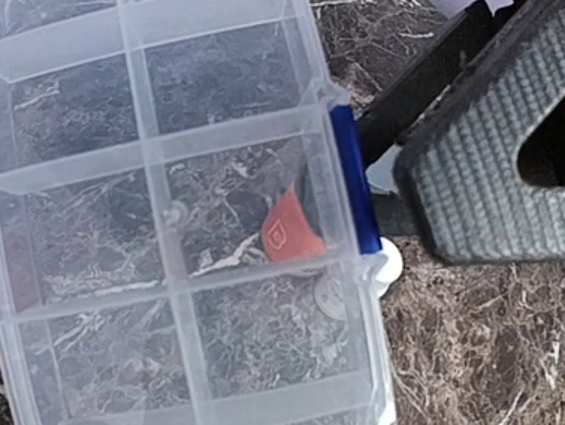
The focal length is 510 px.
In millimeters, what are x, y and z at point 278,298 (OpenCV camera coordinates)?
(0, 13, 77)

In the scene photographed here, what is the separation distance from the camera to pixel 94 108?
7.8 cm

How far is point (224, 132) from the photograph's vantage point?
0.08 m

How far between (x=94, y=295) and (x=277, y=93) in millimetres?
43

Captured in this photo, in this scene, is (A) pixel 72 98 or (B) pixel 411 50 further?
(B) pixel 411 50

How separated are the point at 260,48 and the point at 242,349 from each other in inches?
1.88

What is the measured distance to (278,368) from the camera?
0.08 meters

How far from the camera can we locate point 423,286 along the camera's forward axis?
364 mm

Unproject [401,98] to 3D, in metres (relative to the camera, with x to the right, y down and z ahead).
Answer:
(0.030, -0.028, 0.123)

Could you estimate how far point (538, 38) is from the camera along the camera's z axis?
5.8cm

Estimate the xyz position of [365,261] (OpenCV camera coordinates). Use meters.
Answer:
(0.013, 0.007, 0.078)

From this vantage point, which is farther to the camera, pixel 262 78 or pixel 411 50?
pixel 411 50

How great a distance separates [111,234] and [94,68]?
0.091ft

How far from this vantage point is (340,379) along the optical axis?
0.08 metres

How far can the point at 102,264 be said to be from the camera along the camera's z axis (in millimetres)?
77

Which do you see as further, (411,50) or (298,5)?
(411,50)

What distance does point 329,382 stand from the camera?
0.08m

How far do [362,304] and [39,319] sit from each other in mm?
52

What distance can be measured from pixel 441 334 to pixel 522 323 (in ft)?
0.29

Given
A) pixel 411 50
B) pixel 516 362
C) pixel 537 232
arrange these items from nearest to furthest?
pixel 537 232 → pixel 516 362 → pixel 411 50

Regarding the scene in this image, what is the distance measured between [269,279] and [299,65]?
0.03 m

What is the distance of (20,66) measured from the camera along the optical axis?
7.7cm

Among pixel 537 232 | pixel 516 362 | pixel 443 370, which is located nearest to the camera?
pixel 537 232
